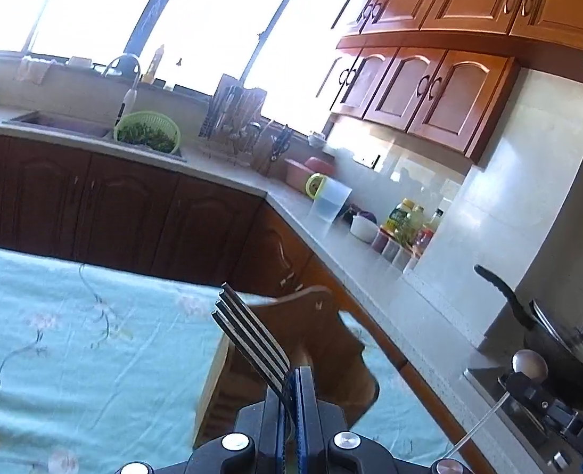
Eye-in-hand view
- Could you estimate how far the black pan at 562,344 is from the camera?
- roughly 532 mm
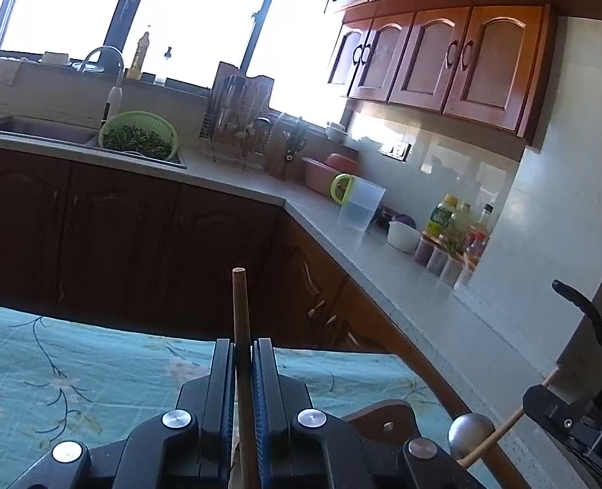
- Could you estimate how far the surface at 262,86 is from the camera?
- roughly 1656 mm
